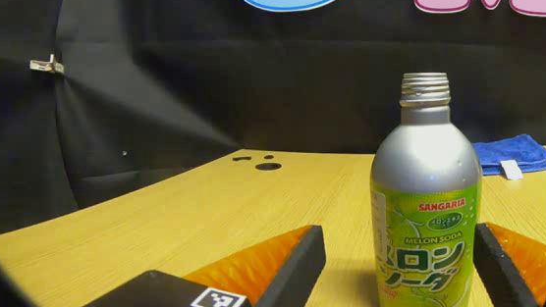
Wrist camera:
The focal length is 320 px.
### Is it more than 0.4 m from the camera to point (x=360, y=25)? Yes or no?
Yes.

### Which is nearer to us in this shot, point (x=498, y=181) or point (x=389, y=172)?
point (x=389, y=172)

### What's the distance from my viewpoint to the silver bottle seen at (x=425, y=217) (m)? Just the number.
0.140

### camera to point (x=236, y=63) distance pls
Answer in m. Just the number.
0.666

